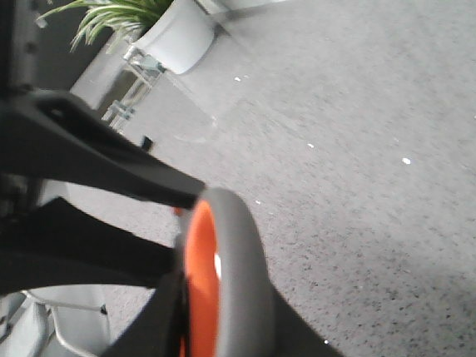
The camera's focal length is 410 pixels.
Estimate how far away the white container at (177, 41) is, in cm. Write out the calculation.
Actual size ≈ 12.2 cm
Opposite edges: (160, 19), (200, 57)
Size in pixels = sqrt((200 - 160)^2 + (57 - 19)^2) = 55 px
Depth = focal length * actual size / size in pixels = 410 * 12.2 / 55 = 90.9 cm
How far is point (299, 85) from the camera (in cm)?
57.7
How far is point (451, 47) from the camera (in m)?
0.42
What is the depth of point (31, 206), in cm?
16.9
